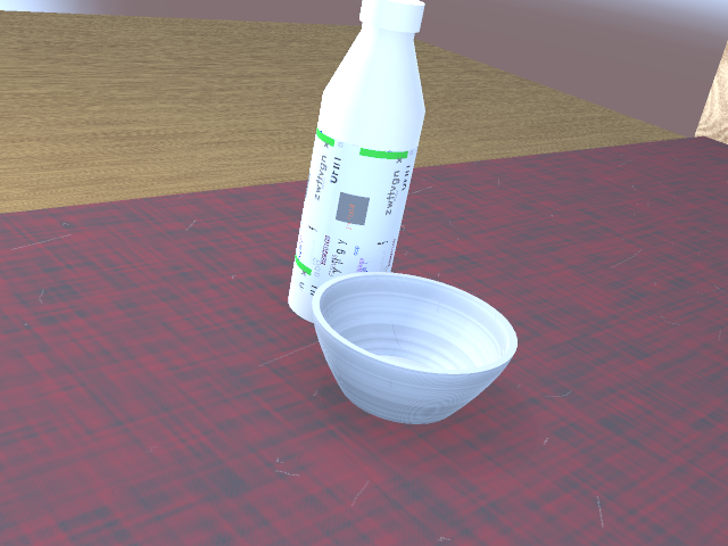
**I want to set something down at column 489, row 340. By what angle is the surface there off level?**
about 67°

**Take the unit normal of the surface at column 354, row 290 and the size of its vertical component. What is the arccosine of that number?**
about 71°

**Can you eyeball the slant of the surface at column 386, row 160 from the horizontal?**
about 90°

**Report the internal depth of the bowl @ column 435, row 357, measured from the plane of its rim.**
about 3.7 cm

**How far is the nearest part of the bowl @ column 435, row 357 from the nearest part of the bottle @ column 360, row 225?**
about 0.9 cm

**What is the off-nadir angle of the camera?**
about 66°

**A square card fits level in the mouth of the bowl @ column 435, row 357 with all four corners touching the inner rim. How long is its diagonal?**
about 9.0 cm

